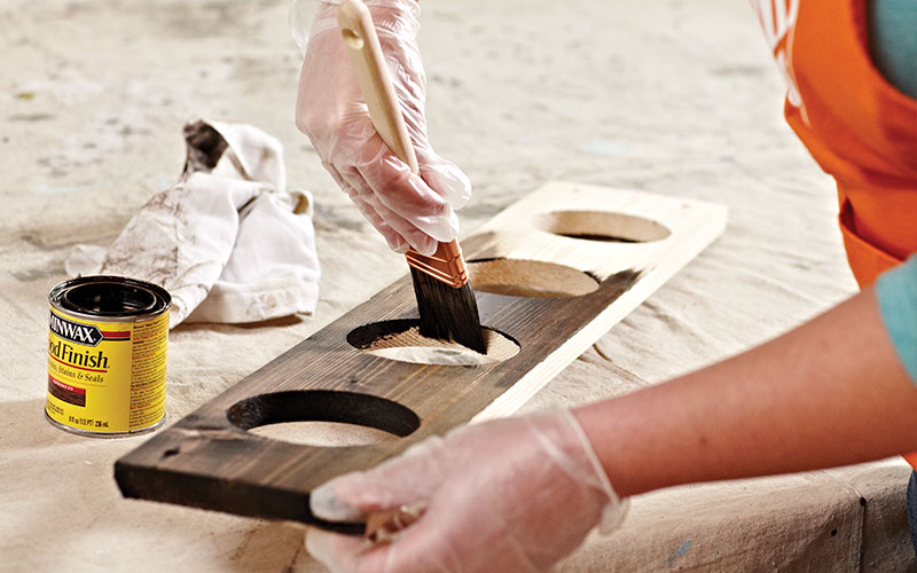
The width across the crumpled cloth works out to 15.6 cm.
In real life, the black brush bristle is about 6.2 cm long.
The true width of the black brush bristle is 3.7 cm.
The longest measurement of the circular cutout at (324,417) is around 9.7 cm.
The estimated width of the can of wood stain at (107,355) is 5.7 cm.
